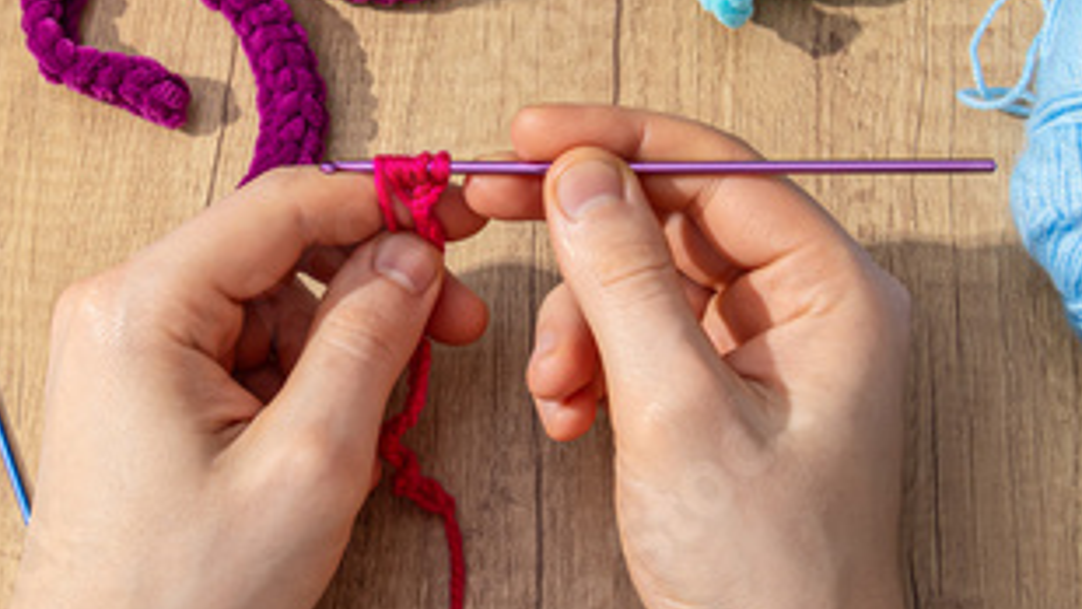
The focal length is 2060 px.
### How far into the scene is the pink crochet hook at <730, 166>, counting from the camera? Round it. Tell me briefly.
Somewhere near 45 cm.

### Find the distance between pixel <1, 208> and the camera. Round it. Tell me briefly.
52 cm.

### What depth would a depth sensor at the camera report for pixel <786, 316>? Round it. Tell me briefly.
That's 46 cm.

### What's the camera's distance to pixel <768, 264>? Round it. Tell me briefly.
That's 46 cm.

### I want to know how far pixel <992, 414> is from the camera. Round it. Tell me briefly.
Its depth is about 50 cm.

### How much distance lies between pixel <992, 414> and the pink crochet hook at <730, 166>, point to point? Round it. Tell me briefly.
Estimated: 10 cm.

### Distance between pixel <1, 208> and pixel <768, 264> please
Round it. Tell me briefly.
About 20 cm.

